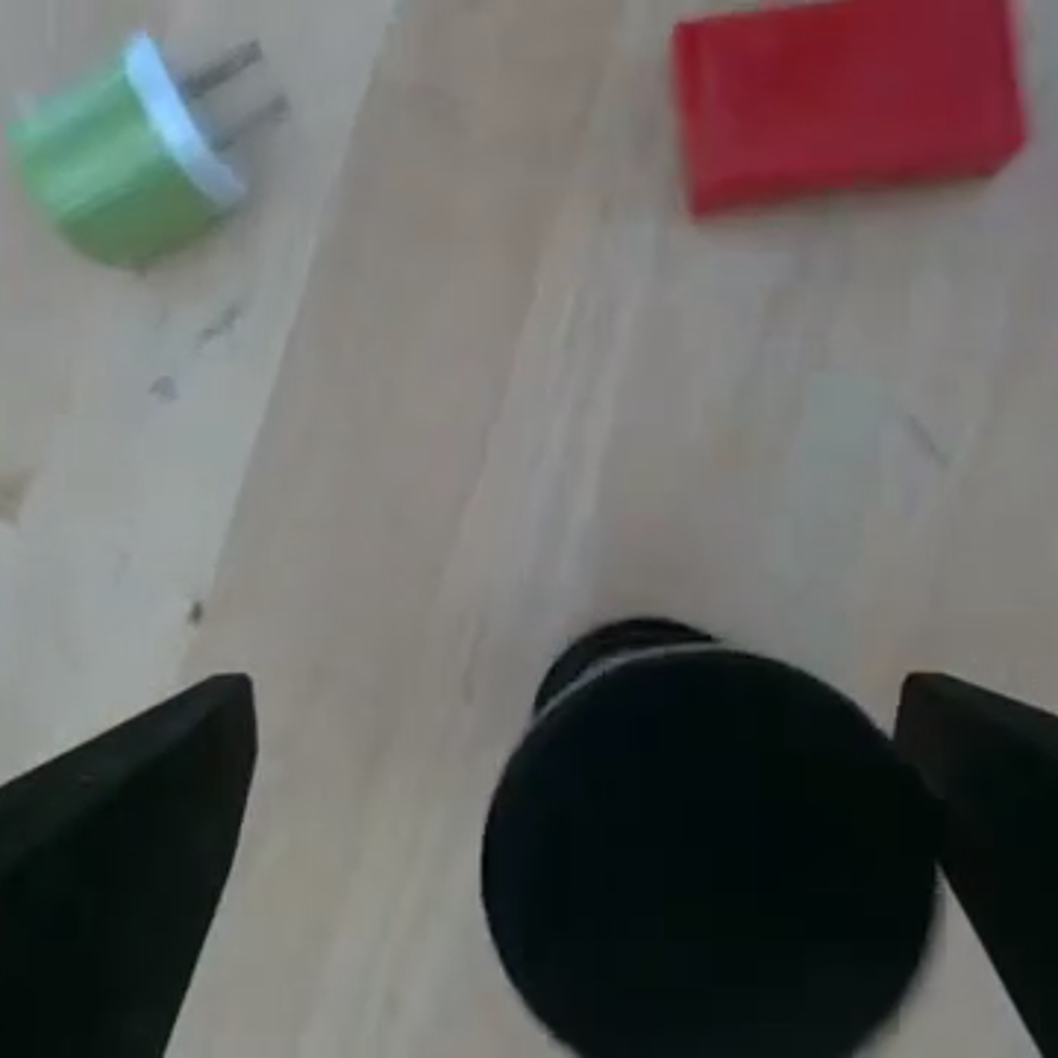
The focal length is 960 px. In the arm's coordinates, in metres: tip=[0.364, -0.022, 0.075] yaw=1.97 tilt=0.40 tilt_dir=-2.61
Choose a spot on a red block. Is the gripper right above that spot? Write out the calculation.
Red block: pixel (844, 92)
Where the gripper would land: (571, 705)
Gap right in the picture ≈ 0.052 m
Gap up in the picture ≈ 0.102 m
Picture right, in the arm's axes = (cos(yaw), sin(yaw)) = (cos(1.97), sin(1.97)) = (-0.389, 0.921)
Picture up, in the arm's axes = (-sin(yaw), cos(yaw)) = (-0.921, -0.389)
Move = gap right × picture right + gap up × picture up = 0.052 × (-0.389, 0.921) + 0.102 × (-0.921, -0.389) = (-0.114, 0.008) m
Goal = tip + move = (0.364, -0.022) + (-0.114, 0.008) = (0.250, -0.014) m
Distance to move = √((-0.114)² + 0.008²) = 0.114 m
Lined up (within 0.02 m)? 0.114 ≥ 0.02, so no
